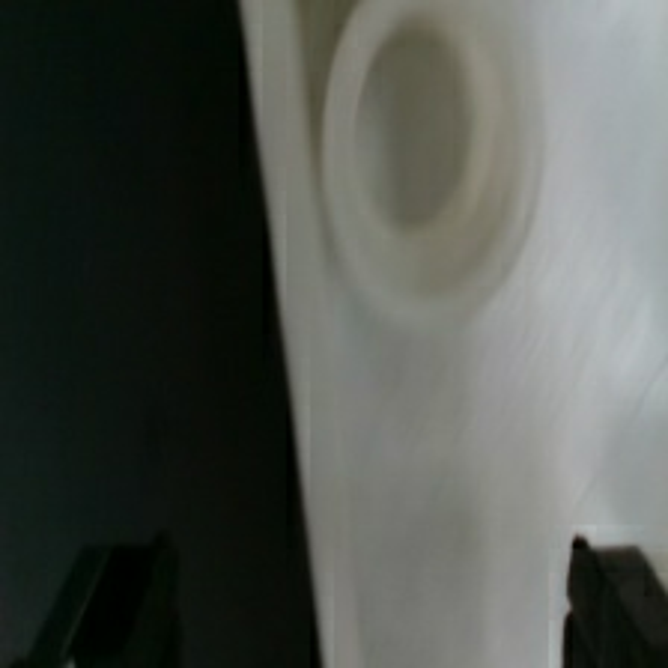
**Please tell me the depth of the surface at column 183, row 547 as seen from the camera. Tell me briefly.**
11.9 cm, roughly.

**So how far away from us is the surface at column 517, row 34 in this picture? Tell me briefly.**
Around 9.5 cm.

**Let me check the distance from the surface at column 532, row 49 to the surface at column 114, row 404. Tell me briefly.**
10.2 cm or so.

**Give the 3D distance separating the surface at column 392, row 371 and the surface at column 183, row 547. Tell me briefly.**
Somewhere around 5.8 cm.

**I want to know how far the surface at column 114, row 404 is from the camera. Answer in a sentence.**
It's about 11.1 cm away.

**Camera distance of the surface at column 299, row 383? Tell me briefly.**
Approximately 10.9 cm.

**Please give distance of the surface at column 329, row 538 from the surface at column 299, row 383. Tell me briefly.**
About 2.4 cm apart.

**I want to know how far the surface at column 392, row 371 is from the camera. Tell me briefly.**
10.8 cm from the camera.

